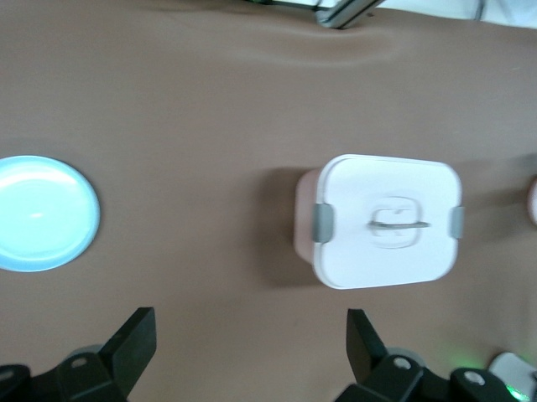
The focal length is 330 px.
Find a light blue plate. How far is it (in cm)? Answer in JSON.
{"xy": [49, 204], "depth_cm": 53.0}
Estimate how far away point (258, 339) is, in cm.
68.6
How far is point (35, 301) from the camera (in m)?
0.54
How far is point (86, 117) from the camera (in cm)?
54.6
